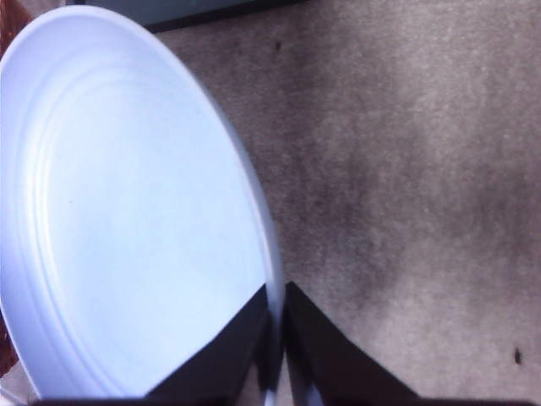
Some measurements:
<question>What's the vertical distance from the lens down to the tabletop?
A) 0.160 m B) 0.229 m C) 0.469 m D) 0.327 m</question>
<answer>A) 0.160 m</answer>
